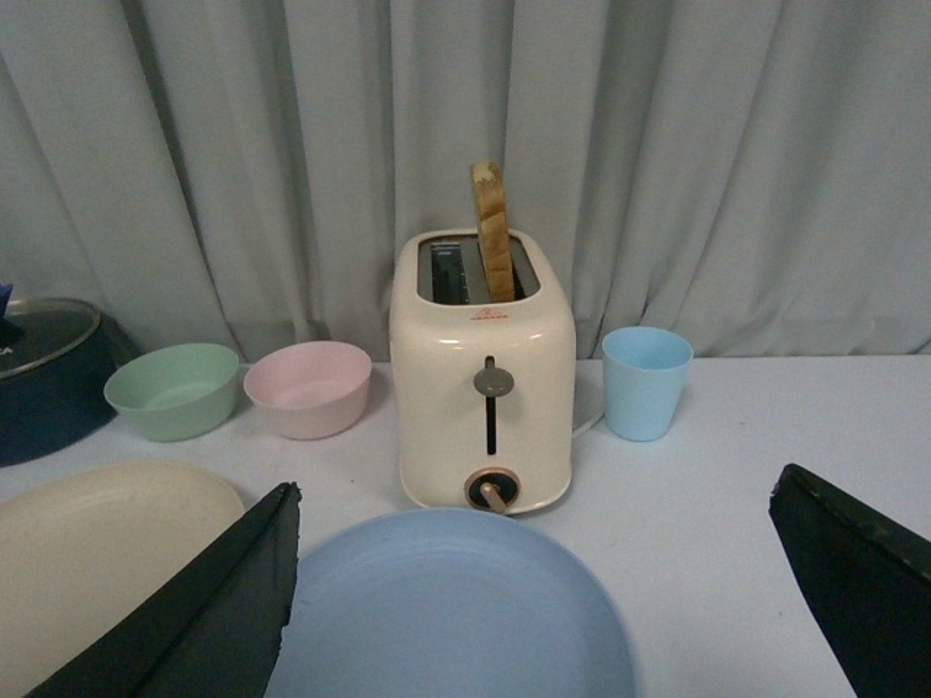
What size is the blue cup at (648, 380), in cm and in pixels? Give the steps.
Real size ≈ 10.1 cm
Endpoints: (648, 327), (648, 439)
Size in pixels = 439 - 327 = 112 px
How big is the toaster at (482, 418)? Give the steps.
Real size ≈ 17.6 cm
Endpoints: (482, 272), (482, 508)
Size in pixels = 508 - 272 = 236 px
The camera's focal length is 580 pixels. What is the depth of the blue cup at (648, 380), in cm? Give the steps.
Distance = focal length × real size / size in pixels = 580 × 10.1 / 112 = 52.3 cm
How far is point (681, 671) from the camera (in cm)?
33.5
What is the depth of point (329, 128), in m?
0.475
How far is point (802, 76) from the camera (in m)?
0.470
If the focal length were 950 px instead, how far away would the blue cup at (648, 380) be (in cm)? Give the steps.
Distance = focal length × real size / size in pixels = 950 × 10.1 / 112 = 85.7 cm
